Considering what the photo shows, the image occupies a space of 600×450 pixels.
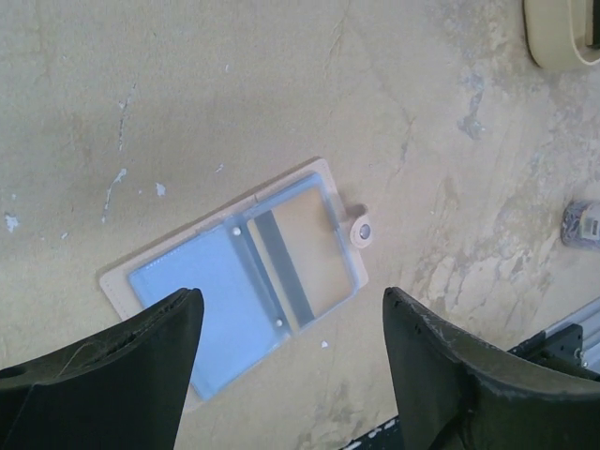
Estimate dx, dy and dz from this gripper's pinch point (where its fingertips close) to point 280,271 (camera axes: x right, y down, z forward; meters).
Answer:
(-0.010, 0.005, 0.123)

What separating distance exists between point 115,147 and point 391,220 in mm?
203

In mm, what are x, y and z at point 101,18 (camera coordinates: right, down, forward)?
(-99, -103, 204)

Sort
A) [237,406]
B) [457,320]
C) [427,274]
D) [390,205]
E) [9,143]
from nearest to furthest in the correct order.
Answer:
[9,143] → [237,406] → [390,205] → [427,274] → [457,320]

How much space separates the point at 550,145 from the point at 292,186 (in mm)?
320

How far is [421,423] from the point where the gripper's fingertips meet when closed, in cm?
6.4

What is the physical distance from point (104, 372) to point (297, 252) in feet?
0.657

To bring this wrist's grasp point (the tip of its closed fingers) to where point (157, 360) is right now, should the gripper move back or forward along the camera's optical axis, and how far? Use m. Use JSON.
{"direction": "back", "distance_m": 0.044}

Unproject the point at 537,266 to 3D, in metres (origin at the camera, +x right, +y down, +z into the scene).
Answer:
(0.266, 0.047, 0.438)

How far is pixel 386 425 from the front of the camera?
1.144ft

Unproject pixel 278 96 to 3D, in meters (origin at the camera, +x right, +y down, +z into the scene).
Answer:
(-0.013, -0.082, 0.257)

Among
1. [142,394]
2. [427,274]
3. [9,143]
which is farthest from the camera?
[427,274]

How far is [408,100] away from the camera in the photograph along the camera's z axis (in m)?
0.311

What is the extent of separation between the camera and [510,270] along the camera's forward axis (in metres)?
0.412

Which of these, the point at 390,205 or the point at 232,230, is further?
the point at 390,205

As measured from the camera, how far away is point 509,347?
17.03 inches

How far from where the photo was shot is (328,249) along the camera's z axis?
27.8 cm

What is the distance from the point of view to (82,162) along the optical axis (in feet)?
0.682

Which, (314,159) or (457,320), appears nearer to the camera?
(314,159)

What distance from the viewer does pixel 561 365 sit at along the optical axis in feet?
1.452

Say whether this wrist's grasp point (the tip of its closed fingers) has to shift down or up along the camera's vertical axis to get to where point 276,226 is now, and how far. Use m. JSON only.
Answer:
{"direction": "up", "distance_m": 0.025}

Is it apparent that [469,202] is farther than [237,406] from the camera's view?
Yes

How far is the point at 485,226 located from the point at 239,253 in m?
0.251

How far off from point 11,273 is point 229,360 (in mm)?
130

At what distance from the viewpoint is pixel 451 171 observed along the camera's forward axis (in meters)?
0.346

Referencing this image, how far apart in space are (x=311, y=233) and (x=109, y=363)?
20.1cm

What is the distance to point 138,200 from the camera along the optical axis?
0.223 meters
